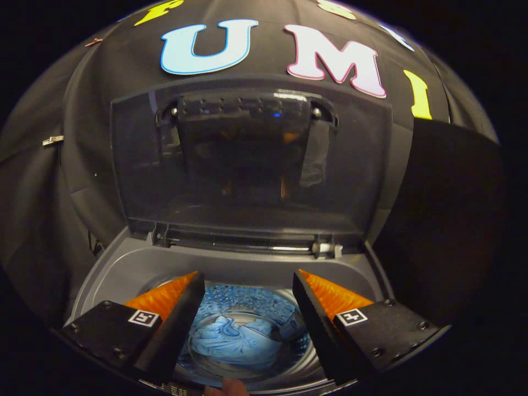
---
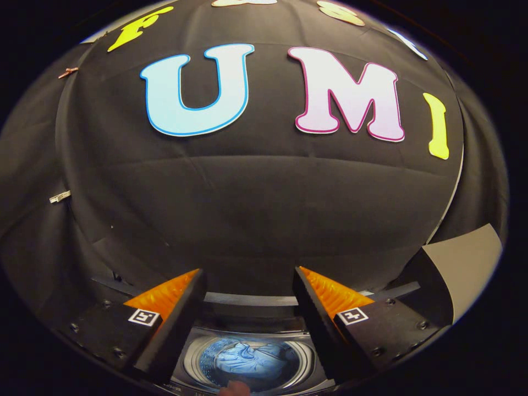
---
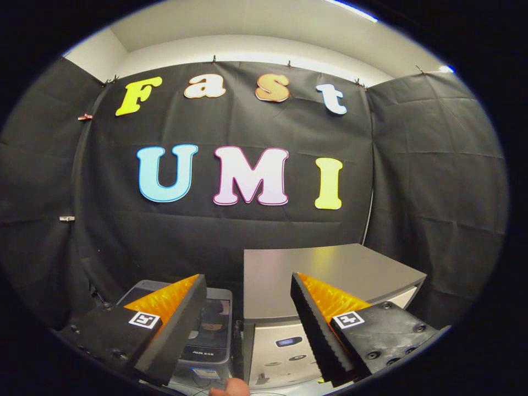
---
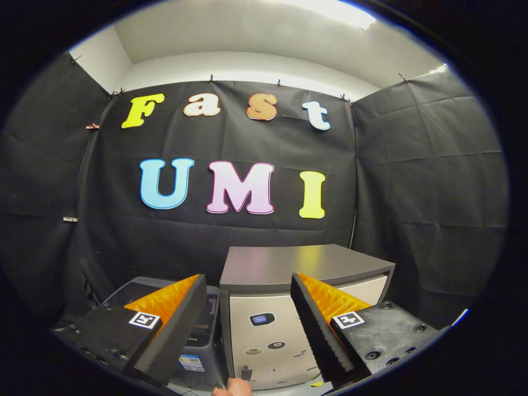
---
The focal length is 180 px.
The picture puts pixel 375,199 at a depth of 90.1 cm.
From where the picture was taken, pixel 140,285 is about 47.1 cm away.
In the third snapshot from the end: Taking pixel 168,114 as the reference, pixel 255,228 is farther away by 15.2 cm.
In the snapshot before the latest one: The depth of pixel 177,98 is 66.7 cm.
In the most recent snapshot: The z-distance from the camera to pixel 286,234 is 87.1 cm.
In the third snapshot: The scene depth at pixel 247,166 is 73.9 cm.
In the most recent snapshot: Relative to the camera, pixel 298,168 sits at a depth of 91.0 cm.
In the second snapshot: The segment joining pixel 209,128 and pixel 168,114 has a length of 10.9 cm.
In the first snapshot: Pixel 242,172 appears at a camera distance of 19.7 cm.
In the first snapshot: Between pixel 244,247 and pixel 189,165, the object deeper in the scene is pixel 244,247.
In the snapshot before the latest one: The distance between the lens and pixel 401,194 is 74.2 cm.
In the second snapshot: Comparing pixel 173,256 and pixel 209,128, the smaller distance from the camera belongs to pixel 209,128.
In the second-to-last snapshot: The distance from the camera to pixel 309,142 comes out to 78.6 cm.
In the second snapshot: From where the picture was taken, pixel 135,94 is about 28.5 cm away.
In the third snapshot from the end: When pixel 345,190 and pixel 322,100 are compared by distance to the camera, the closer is pixel 322,100.
